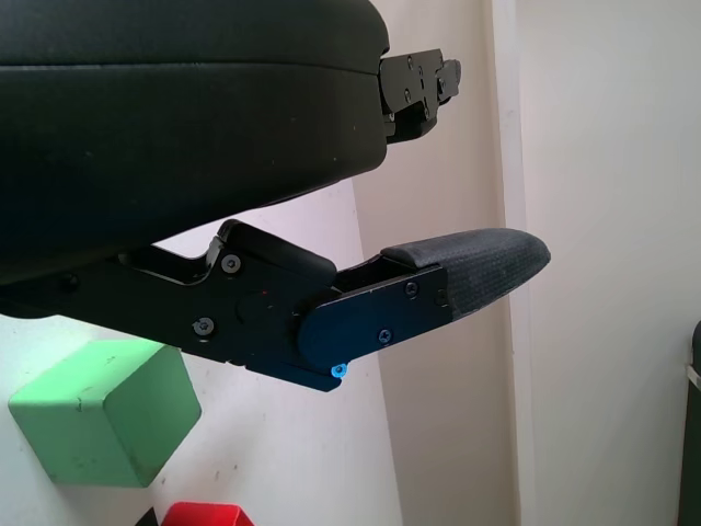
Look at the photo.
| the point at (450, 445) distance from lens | 74.4cm |
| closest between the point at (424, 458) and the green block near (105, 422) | The green block near (105, 422) |
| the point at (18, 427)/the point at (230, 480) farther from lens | The point at (230, 480) |
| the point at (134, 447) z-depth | 16.7cm |
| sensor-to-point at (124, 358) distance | 18.3cm |
